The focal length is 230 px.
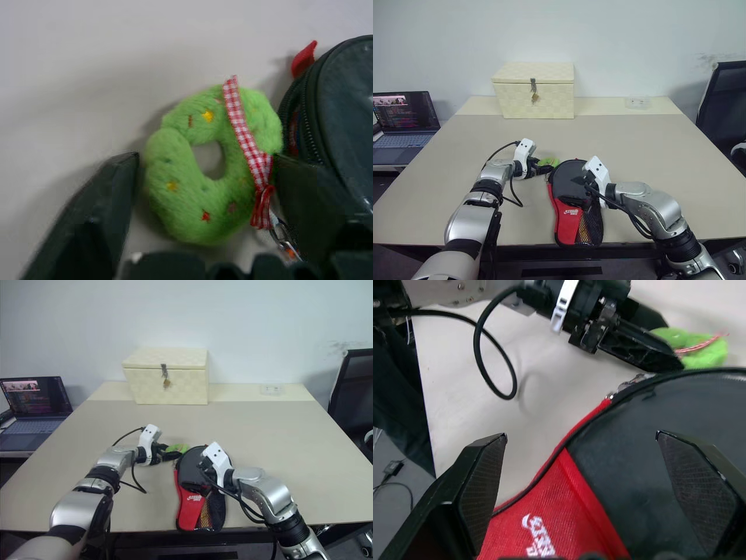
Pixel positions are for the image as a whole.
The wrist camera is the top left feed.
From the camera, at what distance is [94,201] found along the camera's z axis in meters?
0.064

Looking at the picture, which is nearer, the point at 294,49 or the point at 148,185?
the point at 148,185

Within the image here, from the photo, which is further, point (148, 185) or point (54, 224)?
point (148, 185)

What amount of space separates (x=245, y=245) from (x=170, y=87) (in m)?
0.087

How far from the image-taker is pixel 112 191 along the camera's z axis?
0.068 meters

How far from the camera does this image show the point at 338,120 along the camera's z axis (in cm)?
10.7

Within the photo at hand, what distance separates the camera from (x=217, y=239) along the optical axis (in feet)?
0.297

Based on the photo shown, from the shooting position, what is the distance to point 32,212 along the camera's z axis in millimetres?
88

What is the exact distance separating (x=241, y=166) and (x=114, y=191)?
5.5 cm

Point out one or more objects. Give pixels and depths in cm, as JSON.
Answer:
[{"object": "red-and-white gingham ribbon", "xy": [247, 146], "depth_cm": 9.9}]

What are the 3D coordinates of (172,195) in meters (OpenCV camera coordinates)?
(-0.005, 0.020, 0.086)

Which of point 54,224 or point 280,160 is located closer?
point 54,224

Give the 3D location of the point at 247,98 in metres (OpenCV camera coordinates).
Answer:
(0.027, -0.019, 0.105)

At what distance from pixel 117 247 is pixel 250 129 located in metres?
0.070

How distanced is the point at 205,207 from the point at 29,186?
0.071 metres

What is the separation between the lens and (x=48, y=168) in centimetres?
9.7

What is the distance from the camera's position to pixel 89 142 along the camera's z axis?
105 millimetres

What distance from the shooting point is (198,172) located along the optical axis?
0.306 ft
